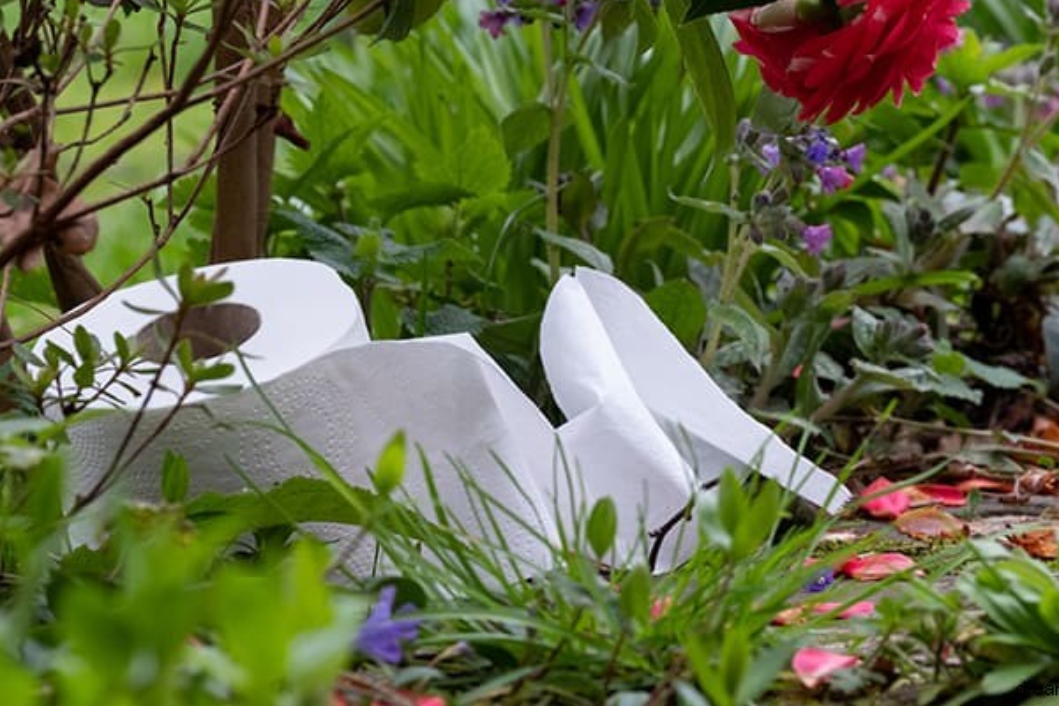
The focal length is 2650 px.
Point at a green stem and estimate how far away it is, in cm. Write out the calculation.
Location: (553, 149)
Edges: (549, 23), (553, 285)
Size in the image = √((553 − 549)² + (285 − 23)²) = 262 px
True size ≈ 11.1 cm
Distance = focal length × true size ÷ size in the image = 2650 × 11.1 ÷ 262 = 112.3 cm
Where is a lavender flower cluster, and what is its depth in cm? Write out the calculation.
Location: (791, 173)
Edges: (788, 235), (803, 127)
Size in the image = √((803 − 788)² + (235 − 127)²) = 109 px
True size ≈ 4.2 cm
Distance = focal length × true size ÷ size in the image = 2650 × 4.2 ÷ 109 = 102.1 cm
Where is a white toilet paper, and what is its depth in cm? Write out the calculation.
Location: (438, 408)
Edges: (64, 380), (841, 493)
Size in the image = √((841 − 64)² + (493 − 380)²) = 785 px
True size ≈ 27.3 cm
Distance = focal length × true size ÷ size in the image = 2650 × 27.3 ÷ 785 = 92.2 cm
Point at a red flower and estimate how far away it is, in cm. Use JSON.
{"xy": [871, 32], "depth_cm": 89.6}
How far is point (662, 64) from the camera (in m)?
1.325
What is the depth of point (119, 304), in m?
0.964
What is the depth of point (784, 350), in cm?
109.1
